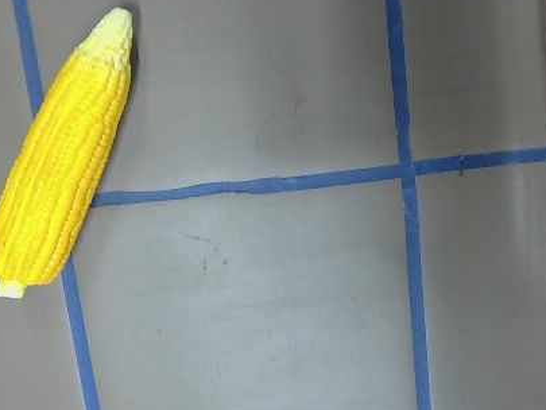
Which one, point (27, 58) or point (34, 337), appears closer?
point (27, 58)

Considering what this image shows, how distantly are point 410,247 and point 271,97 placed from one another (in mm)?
149

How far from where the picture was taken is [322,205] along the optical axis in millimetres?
461

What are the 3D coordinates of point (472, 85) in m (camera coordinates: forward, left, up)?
(0.435, -0.140, 0.084)

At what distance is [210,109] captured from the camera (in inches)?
17.79

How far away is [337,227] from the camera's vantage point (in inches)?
18.26

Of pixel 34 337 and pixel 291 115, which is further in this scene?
pixel 34 337

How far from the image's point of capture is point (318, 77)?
17.41 inches

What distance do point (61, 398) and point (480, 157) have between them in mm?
373

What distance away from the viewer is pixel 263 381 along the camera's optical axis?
49.4 centimetres

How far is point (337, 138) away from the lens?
45.0 centimetres

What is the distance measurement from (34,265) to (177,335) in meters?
0.116

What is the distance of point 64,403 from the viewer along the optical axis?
51.0cm

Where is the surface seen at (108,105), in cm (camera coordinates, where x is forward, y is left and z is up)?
(42.7, 10.8, 6.5)

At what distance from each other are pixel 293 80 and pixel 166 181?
0.117 metres

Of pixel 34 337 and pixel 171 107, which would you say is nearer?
pixel 171 107

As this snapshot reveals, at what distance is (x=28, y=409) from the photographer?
20.20 inches

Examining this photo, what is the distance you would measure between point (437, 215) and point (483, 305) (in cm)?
8.0

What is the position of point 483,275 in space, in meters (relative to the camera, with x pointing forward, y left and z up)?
(0.464, -0.158, -0.053)

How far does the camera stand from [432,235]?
460 mm

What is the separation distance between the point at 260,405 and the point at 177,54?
0.899 ft
